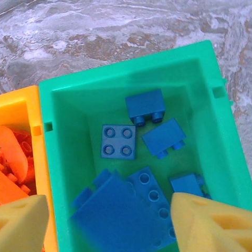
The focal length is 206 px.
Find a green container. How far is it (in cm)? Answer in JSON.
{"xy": [75, 115], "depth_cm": 18.1}
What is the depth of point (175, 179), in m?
0.162
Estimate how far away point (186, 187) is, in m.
0.159
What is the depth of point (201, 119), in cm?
15.0
